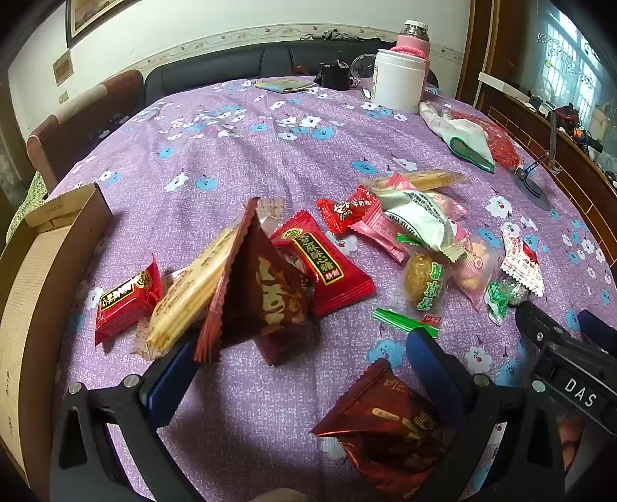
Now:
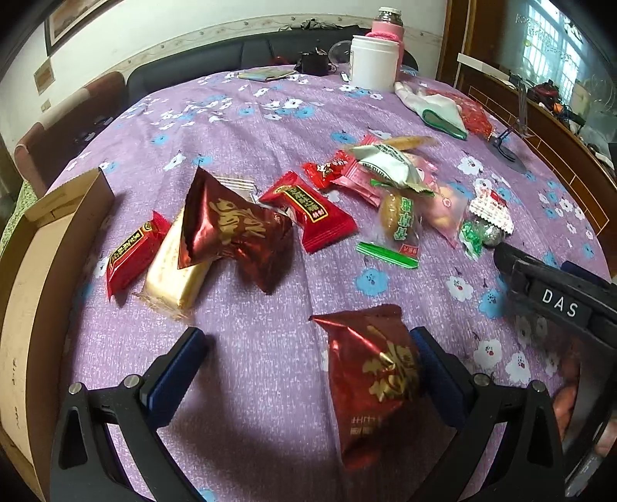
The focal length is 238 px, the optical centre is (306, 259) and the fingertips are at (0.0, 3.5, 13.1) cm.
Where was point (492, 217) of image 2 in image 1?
[524, 277]
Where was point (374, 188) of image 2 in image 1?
[400, 243]
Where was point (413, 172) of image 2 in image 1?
[447, 231]
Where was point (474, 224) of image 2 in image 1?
[500, 282]
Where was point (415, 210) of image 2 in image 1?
[445, 276]
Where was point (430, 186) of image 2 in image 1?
[462, 243]
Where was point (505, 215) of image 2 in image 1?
[537, 275]
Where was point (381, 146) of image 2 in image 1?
[413, 194]
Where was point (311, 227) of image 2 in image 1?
[323, 290]
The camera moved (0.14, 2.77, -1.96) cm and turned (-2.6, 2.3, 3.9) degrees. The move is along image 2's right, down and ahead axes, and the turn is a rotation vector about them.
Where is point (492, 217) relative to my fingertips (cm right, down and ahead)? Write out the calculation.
In image 1: (524, 277)
Lens distortion: too large to triangulate
Depth by eye ≈ 13.0 cm
Right of the camera ≈ 13.3 cm
Down from the camera ≈ -3.0 cm
From the fingertips = (right, down, depth) − fingertips = (13.3, -3.0, 13.0) − (0.0, 3.5, 13.1) = (13.3, -6.5, -0.1) cm
Between the fingers? no
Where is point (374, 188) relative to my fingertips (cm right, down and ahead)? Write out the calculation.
In image 1: (400, 243)
Lens distortion: too large to triangulate
Depth by eye ≈ 15.0 cm
Right of the camera ≈ 4.5 cm
Down from the camera ≈ -4.8 cm
From the fingertips = (right, down, depth) − fingertips = (4.5, -4.8, 15.0) − (0.0, 3.5, 13.1) = (4.5, -8.3, 1.9) cm
Between the fingers? no
